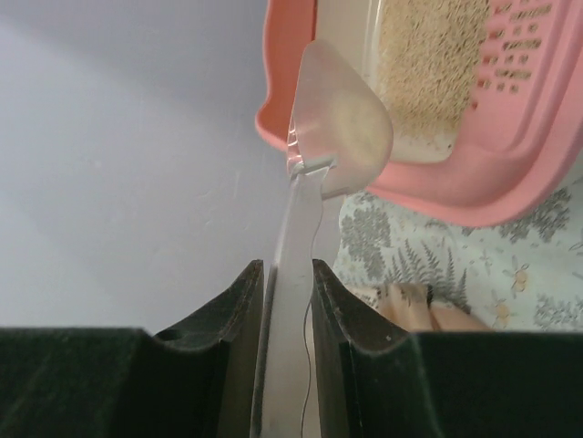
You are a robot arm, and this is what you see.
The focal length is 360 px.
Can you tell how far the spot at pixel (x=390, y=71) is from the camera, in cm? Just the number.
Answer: 42.6
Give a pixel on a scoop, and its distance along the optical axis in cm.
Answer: (x=342, y=128), 17.4 centimeters
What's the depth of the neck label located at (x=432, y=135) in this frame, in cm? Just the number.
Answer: Neck label not visible
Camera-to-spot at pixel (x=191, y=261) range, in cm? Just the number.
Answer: 77.2
